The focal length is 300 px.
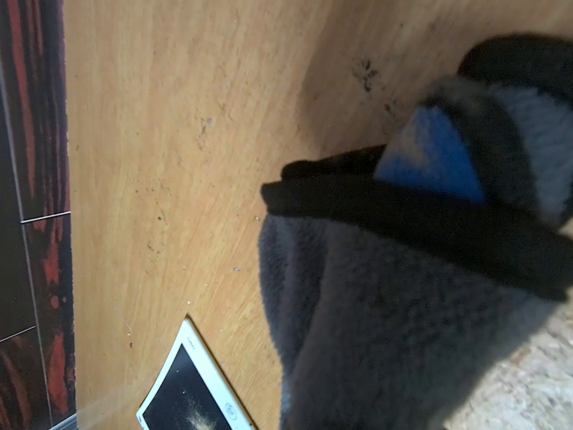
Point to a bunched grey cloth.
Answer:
(394, 306)

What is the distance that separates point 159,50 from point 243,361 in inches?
8.28

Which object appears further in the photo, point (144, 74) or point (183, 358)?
point (183, 358)

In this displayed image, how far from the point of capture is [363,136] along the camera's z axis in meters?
0.121

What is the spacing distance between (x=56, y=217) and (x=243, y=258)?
0.395 meters

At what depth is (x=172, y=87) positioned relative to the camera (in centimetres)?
21.1

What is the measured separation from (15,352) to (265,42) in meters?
0.684

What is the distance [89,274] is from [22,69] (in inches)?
9.10

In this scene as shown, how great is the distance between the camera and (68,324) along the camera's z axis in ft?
1.985

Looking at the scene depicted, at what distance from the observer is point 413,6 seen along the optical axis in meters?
0.101

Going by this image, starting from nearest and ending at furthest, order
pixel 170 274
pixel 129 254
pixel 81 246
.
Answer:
pixel 170 274 → pixel 129 254 → pixel 81 246

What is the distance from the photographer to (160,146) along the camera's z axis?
9.30 inches

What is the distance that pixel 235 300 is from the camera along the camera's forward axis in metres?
0.208

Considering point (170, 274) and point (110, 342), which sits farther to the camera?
point (110, 342)

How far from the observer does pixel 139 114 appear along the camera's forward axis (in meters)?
0.249

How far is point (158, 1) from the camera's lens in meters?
0.203

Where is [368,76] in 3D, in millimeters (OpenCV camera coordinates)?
(33, -50, 116)

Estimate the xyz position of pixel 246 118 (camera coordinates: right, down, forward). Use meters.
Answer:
(-0.021, -0.049, 0.168)
